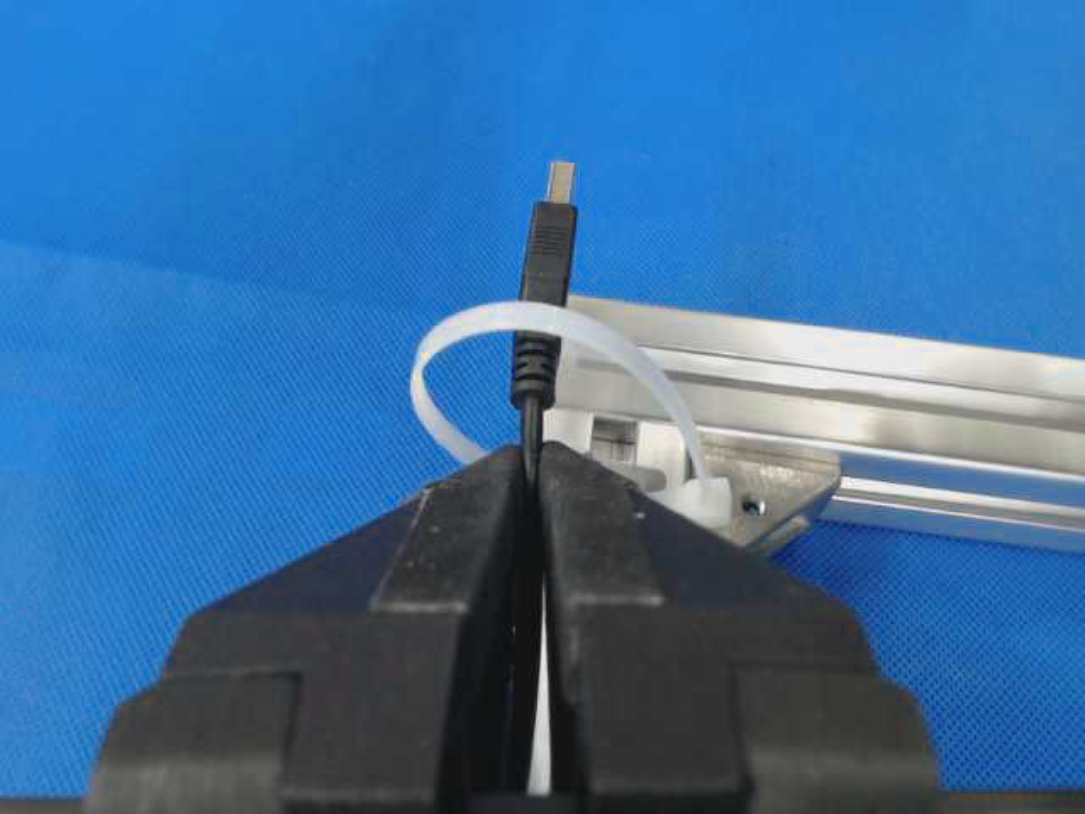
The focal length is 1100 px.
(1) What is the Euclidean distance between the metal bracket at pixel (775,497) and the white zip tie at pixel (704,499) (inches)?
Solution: It's about 0.9 in.
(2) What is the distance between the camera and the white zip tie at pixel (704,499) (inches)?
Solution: Depth: 7.3 in.
